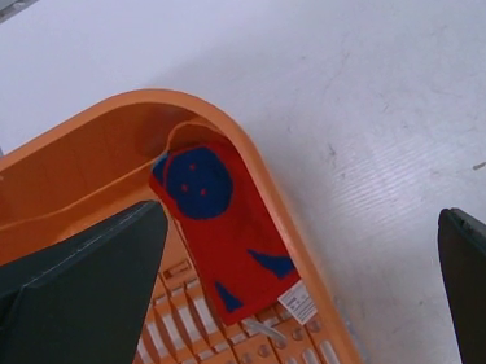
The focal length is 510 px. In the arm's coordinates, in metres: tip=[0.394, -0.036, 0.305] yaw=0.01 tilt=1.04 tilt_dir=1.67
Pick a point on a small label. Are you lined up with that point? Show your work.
Small label: at (297, 301)
Going straight down, the gripper lands at: (369, 229)
Offset right in the picture ~ -0.046 m
Offset up in the picture ~ -0.051 m
Picture right, in the arm's axes = (cos(yaw), sin(yaw)) = (cos(0.01), sin(0.01)) = (1.000, 0.010)
Picture up, in the arm's axes = (-sin(yaw), cos(yaw)) = (-0.010, 1.000)
Move = offset right * picture right + offset up * picture up = -0.046 * (1.000, 0.010) + (-0.051) * (-0.010, 1.000) = (-0.045, -0.051) m
Target = tip + move = (0.394, -0.036) + (-0.045, -0.051) = (0.349, -0.087) m
Length of the move = sqrt((-0.045)**2 + (-0.051)**2) = 0.068 m
Lined up (within 0.02 m)? 0.068 >= 0.02, so no
